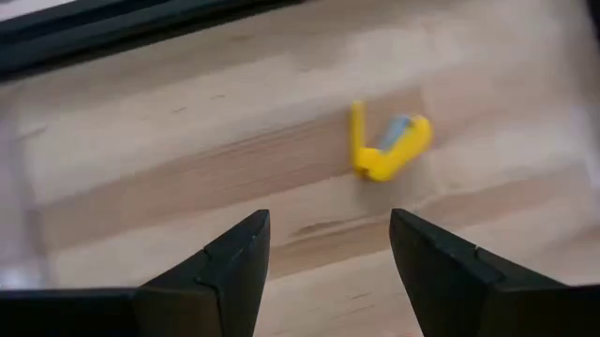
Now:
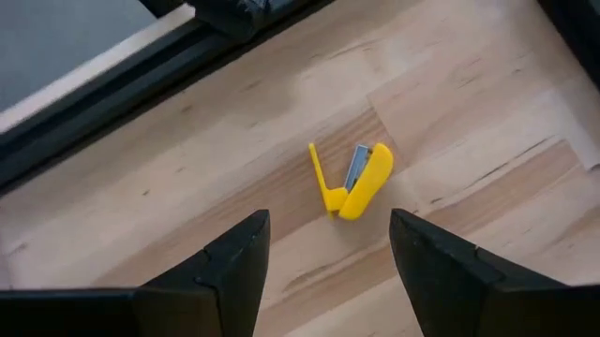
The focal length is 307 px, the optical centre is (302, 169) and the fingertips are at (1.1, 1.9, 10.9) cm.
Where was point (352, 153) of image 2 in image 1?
[393, 121]
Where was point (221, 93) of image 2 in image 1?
[278, 31]
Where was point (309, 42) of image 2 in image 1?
[376, 6]
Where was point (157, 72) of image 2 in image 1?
out of view
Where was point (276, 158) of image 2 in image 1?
[316, 108]
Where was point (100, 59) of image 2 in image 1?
out of view
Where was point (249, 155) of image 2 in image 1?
[291, 99]
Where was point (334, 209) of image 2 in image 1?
[364, 167]
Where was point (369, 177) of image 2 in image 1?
[404, 147]
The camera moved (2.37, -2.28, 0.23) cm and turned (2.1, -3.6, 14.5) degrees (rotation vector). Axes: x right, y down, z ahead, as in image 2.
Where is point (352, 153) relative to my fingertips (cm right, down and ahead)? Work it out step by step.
In image 1: (393, 121)
Lens distortion: small
Without the rotation = (393, 121) rotated by (-2.1, 3.6, -14.5) degrees = (400, 108)
Parallax in x = 400 - 352 = 48 px
Pixels from centre = 400 - 302 = 98 px
Depth = (focal length × move right - pixels from centre × move ahead) / parallax = (307 × 2.37 - 98 × 0.23) / 48 = (727.59 - 22.54) / 48 = 705.05 / 48 = 14.7 cm
Right of the camera = (x - centre x) × depth / focal length = (352 - 302) × 14.7 / 307 = 2.4 cm
Down from the camera = (y - centre y) × depth / focal length = (153 - 169) × 14.7 / 307 = -0.8 cm
From the fingertips = (right, down, depth) - fingertips = (2.4, -0.8, 14.7) - (1.1, 1.9, 10.9) = (1.3, -2.7, 3.8) cm
Between the fingers? no
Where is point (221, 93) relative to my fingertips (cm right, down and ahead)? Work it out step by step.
In image 1: (278, 31)
Lens distortion: small
Without the rotation = (278, 31) rotated by (-2.1, 3.6, -14.5) degrees = (266, 53)
Parallax in x = 266 - 221 = 45 px
Pixels from centre = 266 - 302 = -36 px
Depth = (focal length × move right - pixels from centre × move ahead) / parallax = (307 × 2.37 - (-36) × 0.23) / 45 = (727.59 - (-8.28)) / 45 = 735.87 / 45 = 16.4 cm
Right of the camera = (x - centre x) × depth / focal length = (221 - 302) × 16.4 / 307 = -4.3 cm
Down from the camera = (y - centre y) × depth / focal length = (93 - 169) × 16.4 / 307 = -4.1 cm
From the fingertips = (right, down, depth) - fingertips = (-4.3, -4.1, 16.4) - (1.1, 1.9, 10.9) = (-5.4, -6.0, 5.5) cm
Between the fingers? no
